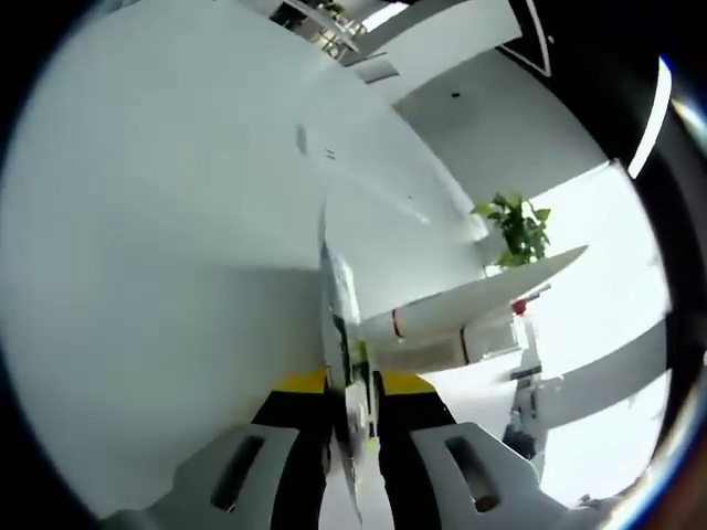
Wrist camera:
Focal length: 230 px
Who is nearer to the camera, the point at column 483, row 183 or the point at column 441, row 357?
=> the point at column 441, row 357
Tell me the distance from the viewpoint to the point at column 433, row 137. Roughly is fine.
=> 251cm
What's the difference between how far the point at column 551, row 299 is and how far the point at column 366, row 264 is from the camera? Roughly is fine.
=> 143cm
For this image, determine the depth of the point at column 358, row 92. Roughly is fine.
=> 52cm
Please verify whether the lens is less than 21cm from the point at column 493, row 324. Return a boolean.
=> true
